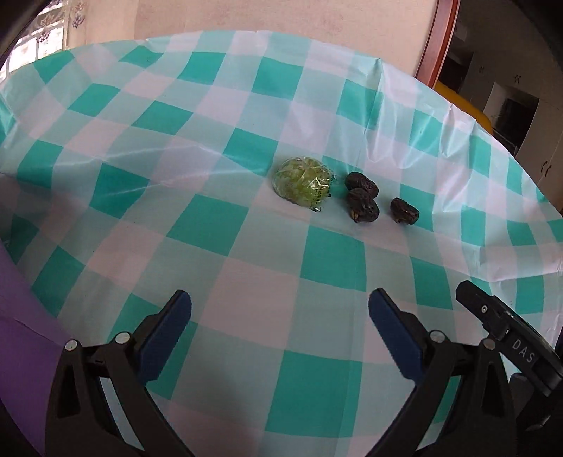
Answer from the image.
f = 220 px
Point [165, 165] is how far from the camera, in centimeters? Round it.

19cm.

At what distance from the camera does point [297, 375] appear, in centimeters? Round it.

11cm.

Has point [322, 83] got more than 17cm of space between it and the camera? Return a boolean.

True

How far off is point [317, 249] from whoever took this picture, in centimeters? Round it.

18cm.

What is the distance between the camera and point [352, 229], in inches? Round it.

8in.

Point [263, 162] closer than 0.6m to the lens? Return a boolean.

True

